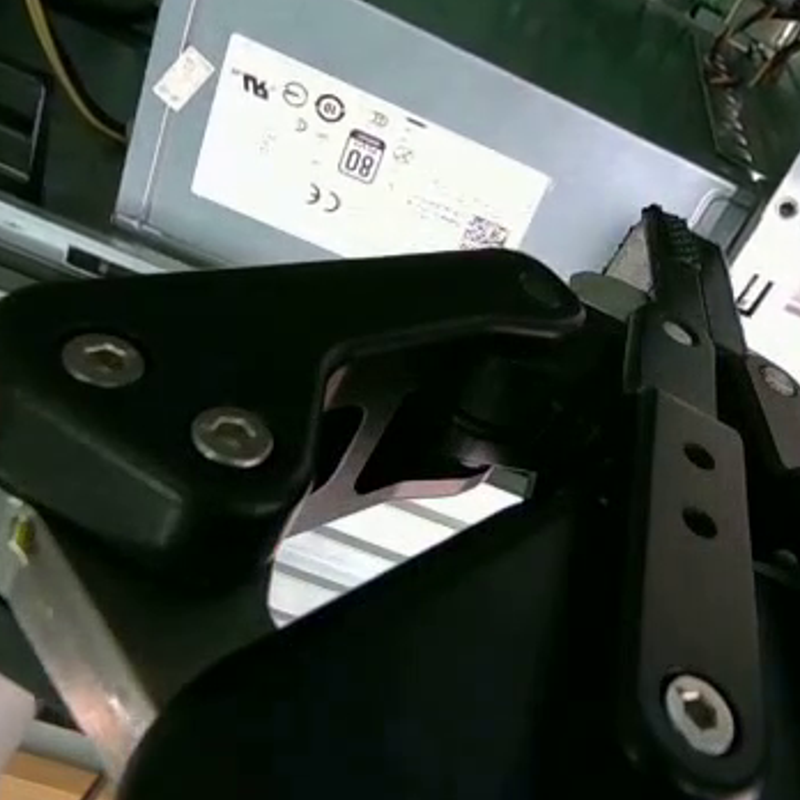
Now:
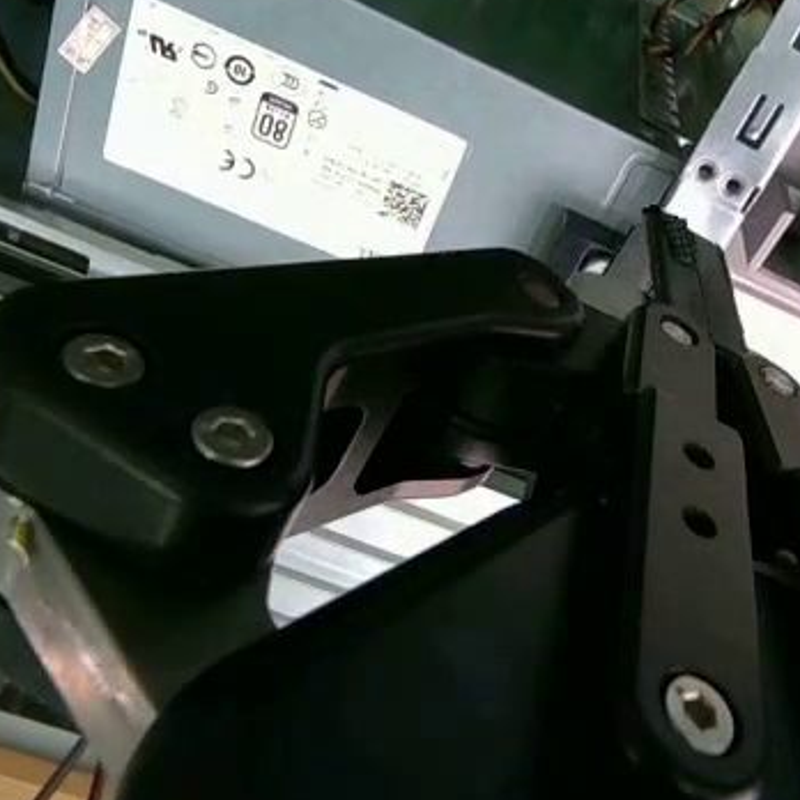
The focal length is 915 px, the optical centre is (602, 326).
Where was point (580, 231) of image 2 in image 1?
hidden
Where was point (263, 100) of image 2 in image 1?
[351, 136]
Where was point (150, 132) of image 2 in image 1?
[239, 167]
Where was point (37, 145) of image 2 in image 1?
[127, 180]
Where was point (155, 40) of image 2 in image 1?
[248, 79]
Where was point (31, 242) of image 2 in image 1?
[117, 272]
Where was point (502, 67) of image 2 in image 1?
[587, 106]
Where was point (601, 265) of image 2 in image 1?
hidden
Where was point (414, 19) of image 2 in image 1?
[501, 59]
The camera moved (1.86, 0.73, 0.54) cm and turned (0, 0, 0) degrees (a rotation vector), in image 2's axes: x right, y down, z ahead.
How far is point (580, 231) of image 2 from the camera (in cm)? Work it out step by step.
In image 1: hidden, so can't triangulate
Depth by eye ≈ 21.1 cm
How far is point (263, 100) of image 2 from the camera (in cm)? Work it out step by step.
In image 1: (351, 136)
Lens distortion: small
With the camera's turn undone = (351, 136) rotated by (0, 0, 0) degrees = (351, 136)
Shift in x = 351 − 263 = 88 px
Pixels from centre = 351 − 602 = -251 px
Depth = (focal length × move right − pixels from centre × move ahead) ÷ shift = (915 × 1.86 − (-251) × 0.54) ÷ 88 = (1701.9 − (-135.54)) ÷ 88 = 1837.44 ÷ 88 = 20.9 cm
